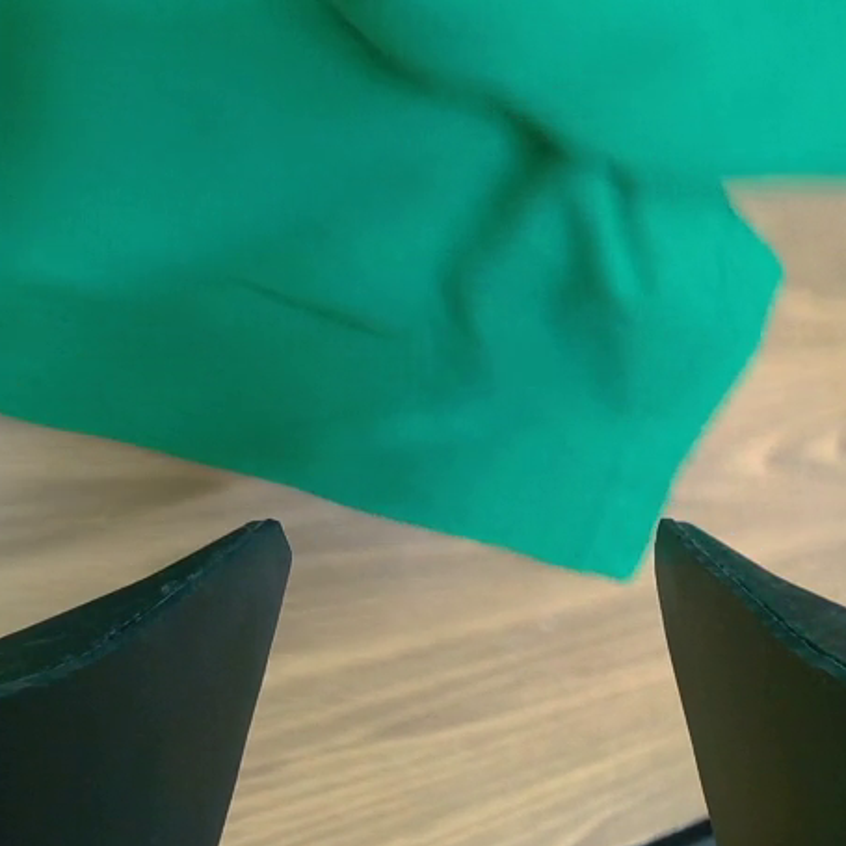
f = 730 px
Query: Fingertips to the green cloth located at (411,261): how far? Answer in cm.
Result: The green cloth located at (411,261) sits 6.1 centimetres from the gripper's fingertips.
